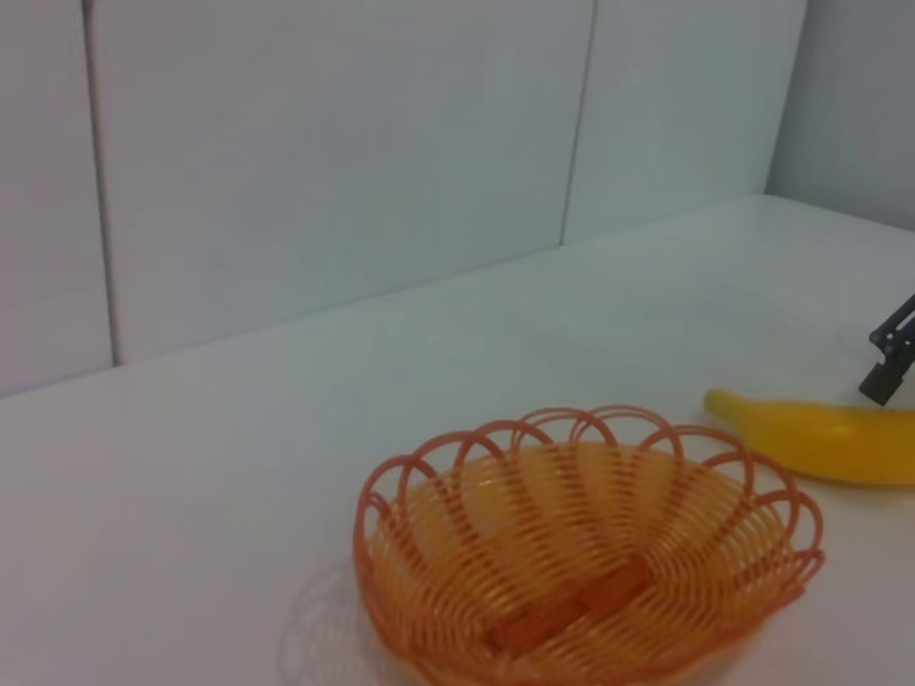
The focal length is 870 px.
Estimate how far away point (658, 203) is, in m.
0.791
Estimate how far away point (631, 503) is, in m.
0.343
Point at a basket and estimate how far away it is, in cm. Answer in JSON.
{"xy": [588, 565], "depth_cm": 32.5}
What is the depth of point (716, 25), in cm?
74.3
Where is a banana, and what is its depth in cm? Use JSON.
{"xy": [829, 439], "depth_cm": 40.8}
